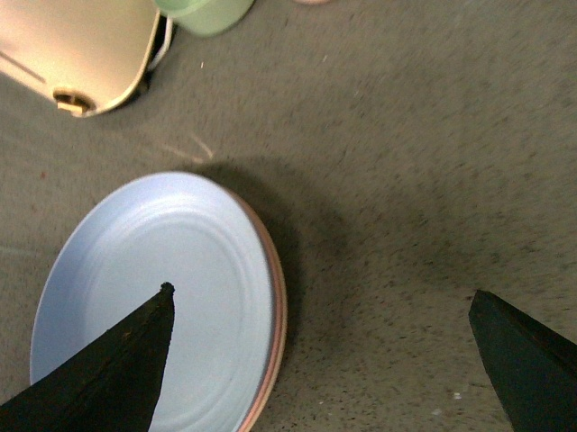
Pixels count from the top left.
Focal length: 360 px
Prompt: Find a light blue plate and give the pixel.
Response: x=194, y=261

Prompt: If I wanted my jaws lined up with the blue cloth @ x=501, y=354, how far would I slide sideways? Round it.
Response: can't see any blue cloth

